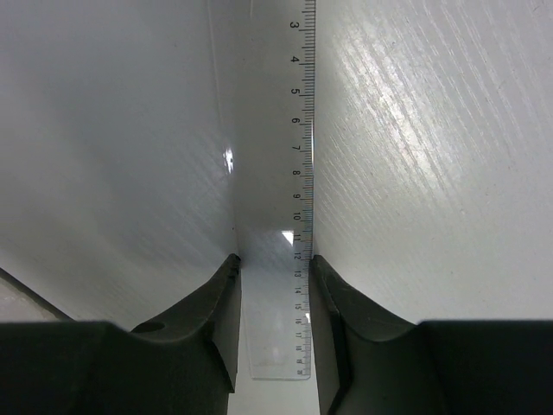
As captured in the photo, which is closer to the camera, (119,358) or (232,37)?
(119,358)

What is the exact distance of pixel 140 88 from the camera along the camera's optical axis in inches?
4.49

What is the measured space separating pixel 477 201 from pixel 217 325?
0.107 meters

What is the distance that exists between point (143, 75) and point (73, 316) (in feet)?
0.422

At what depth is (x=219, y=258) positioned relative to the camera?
0.487 ft

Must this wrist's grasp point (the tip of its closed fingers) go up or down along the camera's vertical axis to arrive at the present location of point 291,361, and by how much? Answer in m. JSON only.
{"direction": "down", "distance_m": 0.058}

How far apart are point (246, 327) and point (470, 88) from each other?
0.139m

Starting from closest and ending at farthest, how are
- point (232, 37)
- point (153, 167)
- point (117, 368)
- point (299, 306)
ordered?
point (117, 368)
point (232, 37)
point (153, 167)
point (299, 306)

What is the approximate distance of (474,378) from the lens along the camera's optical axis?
0.102 ft

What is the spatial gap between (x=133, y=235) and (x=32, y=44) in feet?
0.248

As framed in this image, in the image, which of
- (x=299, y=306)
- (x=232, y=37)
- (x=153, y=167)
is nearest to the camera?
(x=232, y=37)

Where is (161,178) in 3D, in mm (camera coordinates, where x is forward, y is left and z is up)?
(130, 46, 12)

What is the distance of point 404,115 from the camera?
0.115 m

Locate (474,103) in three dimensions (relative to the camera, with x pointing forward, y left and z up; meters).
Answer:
(0.112, -0.065, 0.035)

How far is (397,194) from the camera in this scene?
0.129 m

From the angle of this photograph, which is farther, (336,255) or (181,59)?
(336,255)

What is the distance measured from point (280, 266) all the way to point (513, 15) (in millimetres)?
118

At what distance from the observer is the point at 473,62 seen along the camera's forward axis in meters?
0.106

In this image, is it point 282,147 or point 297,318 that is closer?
point 282,147

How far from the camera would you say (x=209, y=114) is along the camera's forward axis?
0.386 feet

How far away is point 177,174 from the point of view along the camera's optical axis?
0.424ft

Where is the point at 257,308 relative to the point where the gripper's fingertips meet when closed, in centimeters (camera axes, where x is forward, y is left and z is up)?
(1.4, 0.9, -2.4)

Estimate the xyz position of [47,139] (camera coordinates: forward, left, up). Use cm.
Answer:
(12.4, 8.6, 2.6)

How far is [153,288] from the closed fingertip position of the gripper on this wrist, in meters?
0.060

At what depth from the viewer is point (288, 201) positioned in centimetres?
13.3

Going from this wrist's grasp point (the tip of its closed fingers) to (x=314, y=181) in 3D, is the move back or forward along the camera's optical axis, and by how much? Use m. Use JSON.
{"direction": "back", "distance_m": 0.020}

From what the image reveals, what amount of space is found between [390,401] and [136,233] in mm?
122
